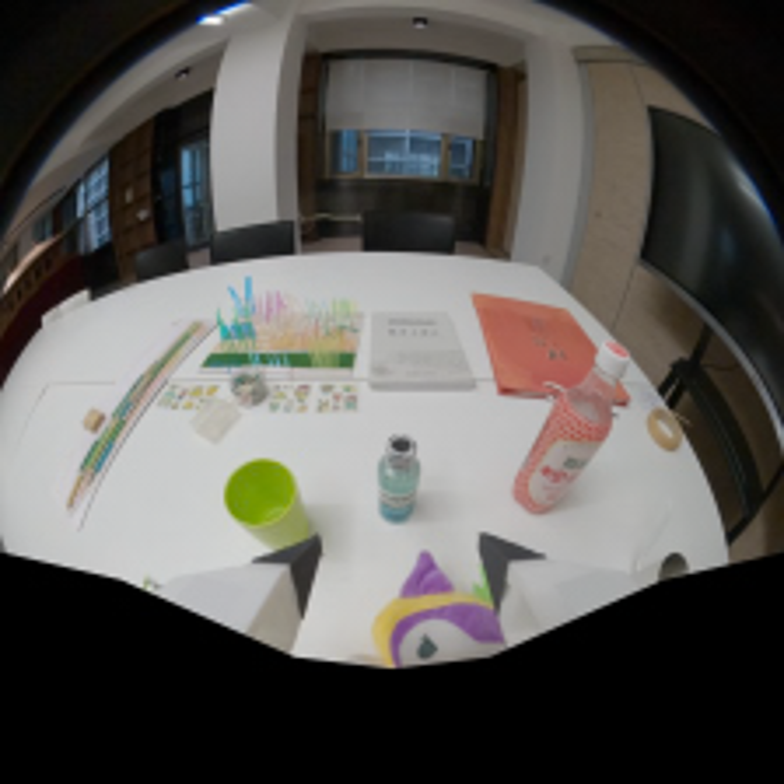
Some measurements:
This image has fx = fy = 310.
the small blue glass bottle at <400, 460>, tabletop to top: 11.9 centimetres
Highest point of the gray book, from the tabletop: 1.6 centimetres
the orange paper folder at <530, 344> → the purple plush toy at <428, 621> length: 54.7 centimetres
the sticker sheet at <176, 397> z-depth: 45.7 centimetres
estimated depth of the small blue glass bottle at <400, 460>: 25.2 centimetres
